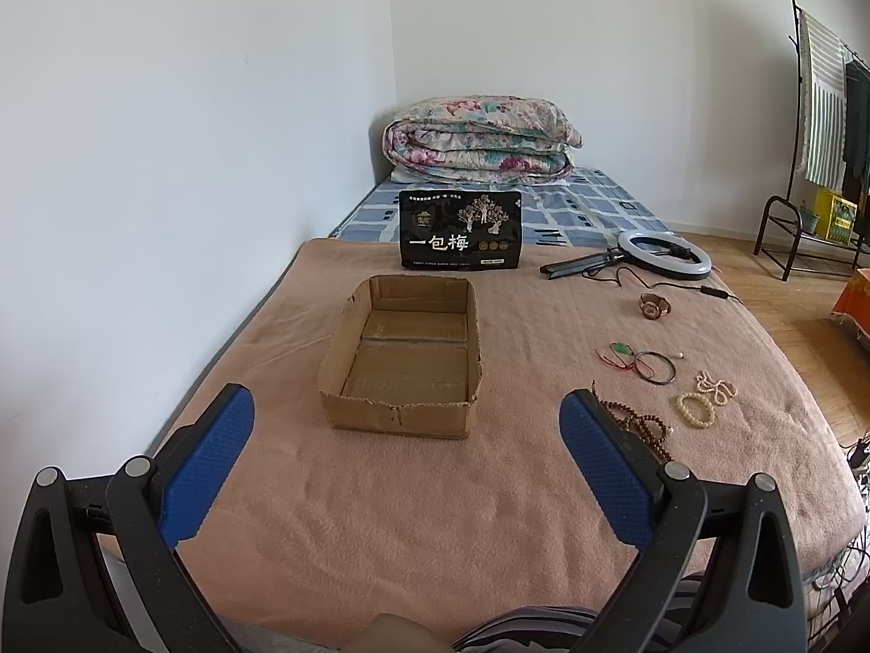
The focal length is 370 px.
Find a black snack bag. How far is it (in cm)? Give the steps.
Pixel: (467, 230)
Endpoints: (400, 230), (521, 230)
Span in the image = 521 - 400 = 121 px
True span ≈ 23.2 cm
Depth = focal length * true span / span in the image = 370 * 23.2 / 121 = 70.9 cm
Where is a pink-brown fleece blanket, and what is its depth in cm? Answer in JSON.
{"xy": [326, 530], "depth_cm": 28.6}
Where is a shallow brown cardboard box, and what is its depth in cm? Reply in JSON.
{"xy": [400, 367], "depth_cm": 47.9}
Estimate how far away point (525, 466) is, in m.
0.337
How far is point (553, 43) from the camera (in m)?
1.385
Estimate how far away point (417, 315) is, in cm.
58.2
